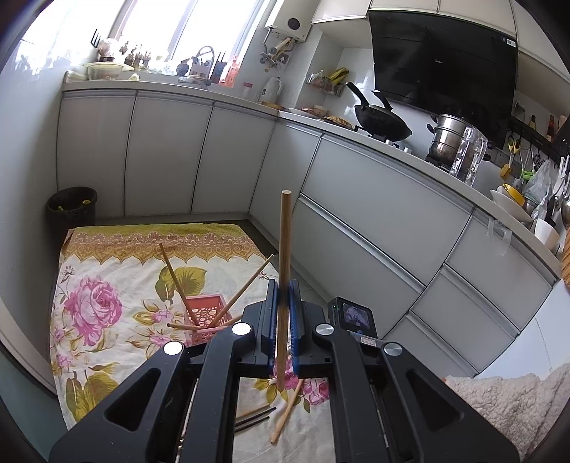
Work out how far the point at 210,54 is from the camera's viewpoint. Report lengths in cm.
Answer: 113.4 centimeters
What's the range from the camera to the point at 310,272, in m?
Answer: 1.086 meters
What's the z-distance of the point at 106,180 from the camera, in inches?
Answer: 30.9 inches
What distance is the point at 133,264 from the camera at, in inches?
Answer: 17.9 inches
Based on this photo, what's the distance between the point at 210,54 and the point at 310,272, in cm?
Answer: 163.6 centimeters
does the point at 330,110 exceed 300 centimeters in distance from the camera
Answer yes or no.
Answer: no
